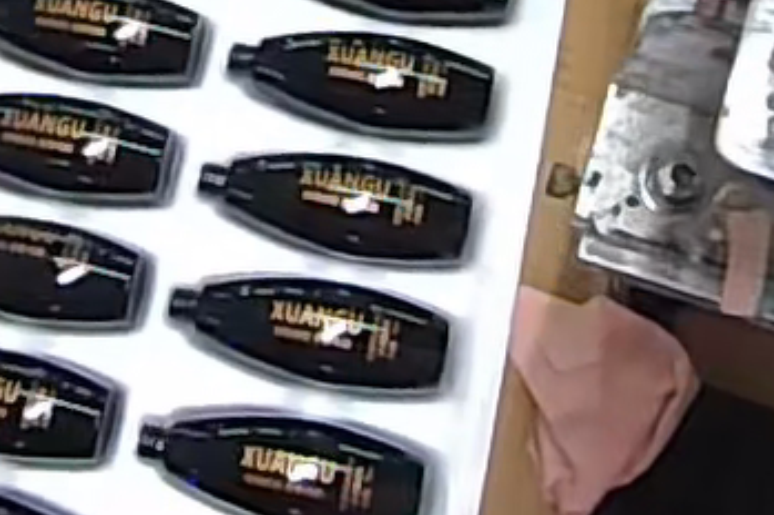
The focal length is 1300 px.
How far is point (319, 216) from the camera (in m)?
0.475
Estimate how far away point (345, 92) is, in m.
0.486
